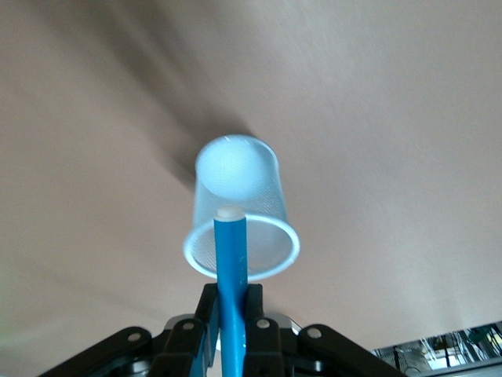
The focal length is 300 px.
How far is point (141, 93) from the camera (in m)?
0.238
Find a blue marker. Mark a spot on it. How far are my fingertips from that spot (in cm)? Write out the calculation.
Where the fingertips would meet: pixel (232, 300), depth ≈ 16.4 cm
Blue marker: pixel (231, 290), depth ≈ 14.3 cm
Forward = object depth - fingertip depth = 14.3 - 16.4 = -2.1 cm
Right of the fingertips ≈ 0.1 cm
Down from the fingertips ≈ -1.2 cm
Distance = √(forward² + right² + down²) = √((-2.1)² + 0.1² + (-1.2)²) = 2.4 cm
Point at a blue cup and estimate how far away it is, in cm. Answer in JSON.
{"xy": [238, 173], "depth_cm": 23.4}
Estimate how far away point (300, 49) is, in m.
0.221
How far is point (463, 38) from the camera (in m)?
0.221
